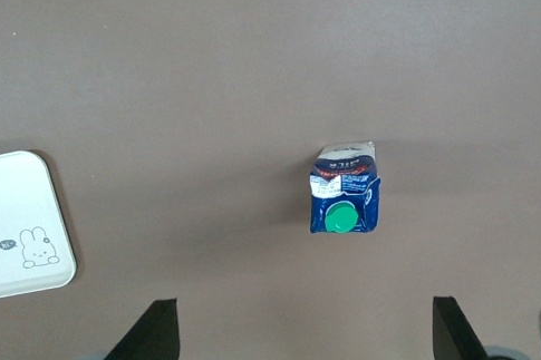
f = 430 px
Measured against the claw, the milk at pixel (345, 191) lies right.
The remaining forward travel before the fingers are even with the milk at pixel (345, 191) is 28 cm.
